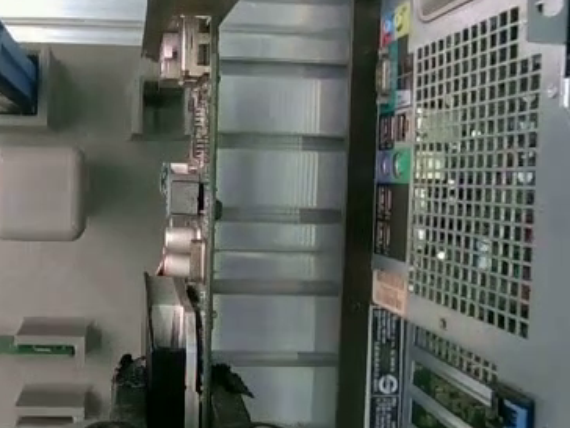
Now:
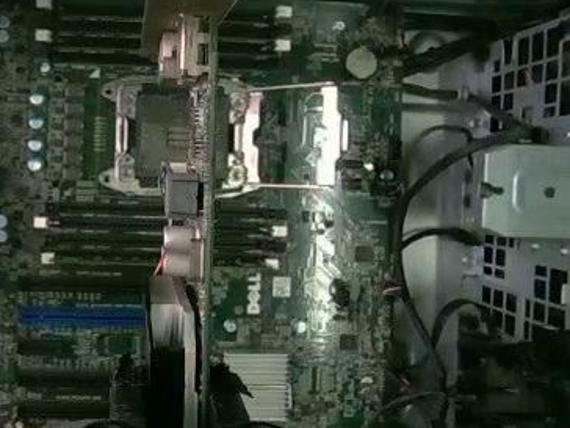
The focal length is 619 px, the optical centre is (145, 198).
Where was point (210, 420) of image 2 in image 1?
on the gripper
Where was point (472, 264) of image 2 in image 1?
out of view
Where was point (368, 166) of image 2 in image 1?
out of view
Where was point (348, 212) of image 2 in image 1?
out of view
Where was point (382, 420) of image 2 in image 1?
out of view
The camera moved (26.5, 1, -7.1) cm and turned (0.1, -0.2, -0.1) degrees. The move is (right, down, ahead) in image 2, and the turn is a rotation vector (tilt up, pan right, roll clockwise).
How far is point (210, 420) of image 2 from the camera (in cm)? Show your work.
In image 1: it moves with the camera, so can't triangulate
Depth ≈ 13.0 cm
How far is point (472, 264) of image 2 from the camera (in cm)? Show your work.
In image 1: out of view, so can't triangulate
Depth ≈ 41.5 cm
